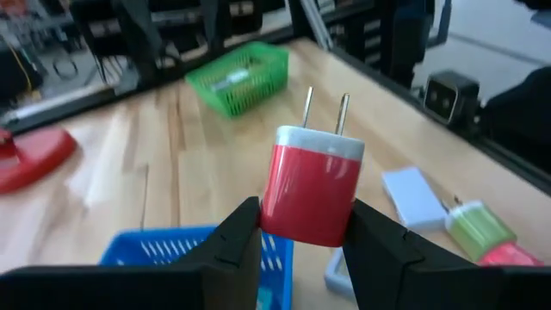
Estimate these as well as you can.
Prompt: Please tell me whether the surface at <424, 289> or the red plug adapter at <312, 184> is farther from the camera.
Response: the red plug adapter at <312, 184>

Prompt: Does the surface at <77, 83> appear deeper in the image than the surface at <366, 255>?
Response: yes

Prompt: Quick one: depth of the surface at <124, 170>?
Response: approximately 0.406 meters

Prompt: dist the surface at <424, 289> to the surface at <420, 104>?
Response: approximately 0.362 meters

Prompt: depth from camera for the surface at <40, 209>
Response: approximately 0.381 meters

